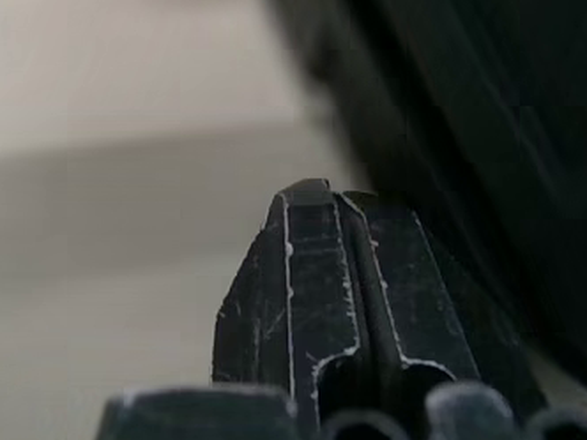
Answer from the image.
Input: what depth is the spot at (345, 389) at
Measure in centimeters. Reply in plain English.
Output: The spot at (345, 389) lies at roughly 6.2 cm from the camera.
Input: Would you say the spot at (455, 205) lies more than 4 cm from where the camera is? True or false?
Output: True.
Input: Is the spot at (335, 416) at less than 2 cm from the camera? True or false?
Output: False.
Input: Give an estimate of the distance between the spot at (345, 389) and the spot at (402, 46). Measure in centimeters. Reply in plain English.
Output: A straight line from the spot at (345, 389) to the spot at (402, 46) would be 4.2 cm long.
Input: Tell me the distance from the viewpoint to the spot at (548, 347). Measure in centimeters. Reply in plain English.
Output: The spot at (548, 347) lies at roughly 7.6 cm from the camera.
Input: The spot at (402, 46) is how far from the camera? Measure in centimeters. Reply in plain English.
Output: From the viewpoint of this photo, the spot at (402, 46) is 8.3 cm away.
